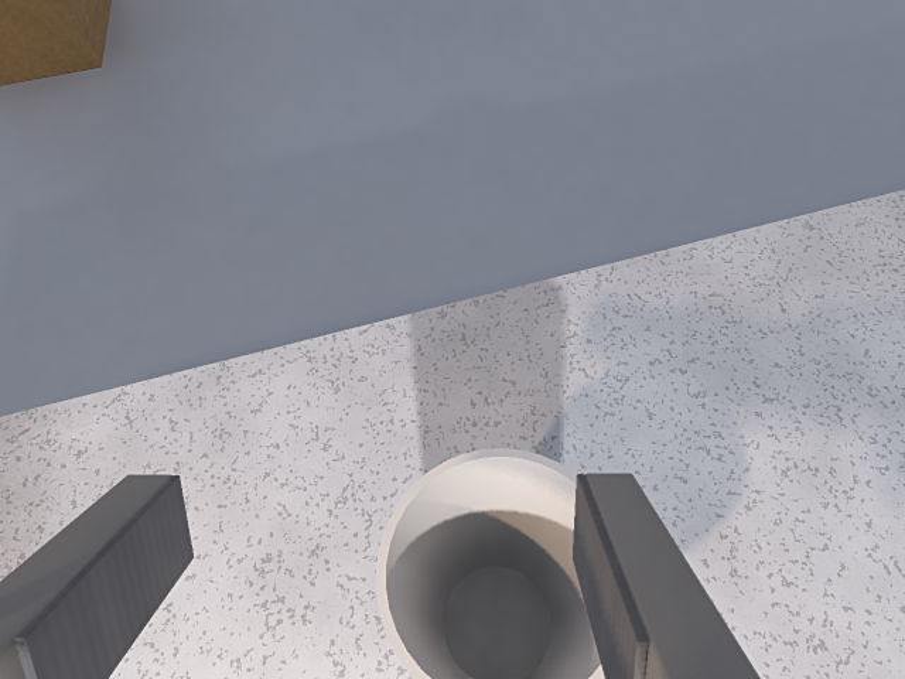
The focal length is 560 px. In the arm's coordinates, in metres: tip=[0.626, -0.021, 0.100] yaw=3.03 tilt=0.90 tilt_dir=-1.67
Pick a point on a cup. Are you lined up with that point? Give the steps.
Cup: pixel (487, 572)
Spot straight below the gripper: (432, 630)
Gap right in the image ~ 0.023 m
Gap up in the image ~ 0.028 m
Image right, in the arm's axes = (cos(yaw), sin(yaw)) = (cos(3.03), sin(3.03)) = (-0.994, 0.111)
Image up, in the arm's axes = (-sin(yaw), cos(yaw)) = (-0.111, -0.994)
Move = gap right * image right + gap up * image up = 0.023 * (-0.994, 0.111) + 0.028 * (-0.111, -0.994) = (-0.026, -0.025) m
Target = tip + move = (0.626, -0.021) + (-0.026, -0.025) = (0.600, -0.046) m
Length of the move = sqrt((-0.026)**2 + (-0.025)**2) = 0.036 m
Lined up (within 0.02 m)? 0.036 >= 0.02, so no
